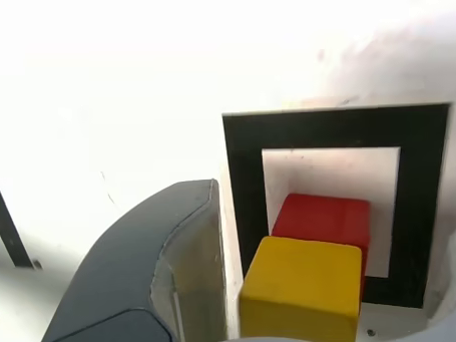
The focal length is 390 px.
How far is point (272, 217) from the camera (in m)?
0.208
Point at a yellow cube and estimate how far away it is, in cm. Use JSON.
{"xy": [294, 305], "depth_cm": 12.5}
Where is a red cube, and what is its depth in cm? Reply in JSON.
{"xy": [316, 219], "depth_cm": 17.3}
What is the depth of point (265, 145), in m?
0.190
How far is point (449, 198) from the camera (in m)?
0.173
